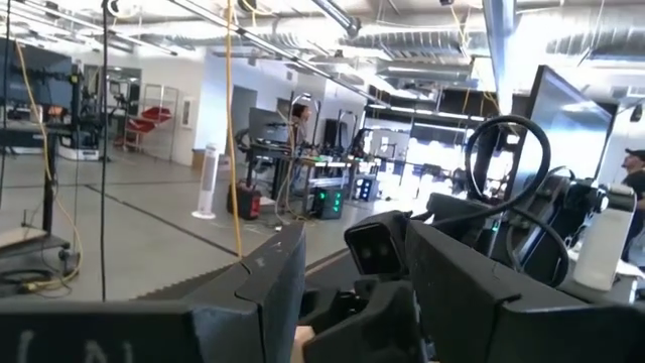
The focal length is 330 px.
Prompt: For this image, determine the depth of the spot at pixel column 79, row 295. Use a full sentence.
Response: Along the camera's viewing axis, the spot at pixel column 79, row 295 is 7.0 feet out.

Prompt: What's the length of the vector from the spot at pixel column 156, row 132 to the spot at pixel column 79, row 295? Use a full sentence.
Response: The segment joining the spot at pixel column 156, row 132 and the spot at pixel column 79, row 295 has a length of 13.4 feet.

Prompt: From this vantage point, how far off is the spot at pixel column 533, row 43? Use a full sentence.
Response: The spot at pixel column 533, row 43 is at a depth of 11.0 feet.

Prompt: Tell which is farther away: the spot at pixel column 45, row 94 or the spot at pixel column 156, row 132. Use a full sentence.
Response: Of the spot at pixel column 45, row 94 and the spot at pixel column 156, row 132, the camera is farther from the spot at pixel column 156, row 132.

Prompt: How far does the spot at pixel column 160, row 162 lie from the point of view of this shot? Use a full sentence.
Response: The distance from the camera to the spot at pixel column 160, row 162 is 19.5 feet.

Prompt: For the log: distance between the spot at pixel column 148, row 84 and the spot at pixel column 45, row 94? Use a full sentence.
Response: In the real scene, the spot at pixel column 148, row 84 and the spot at pixel column 45, row 94 are separated by 12.1 feet, point to point.

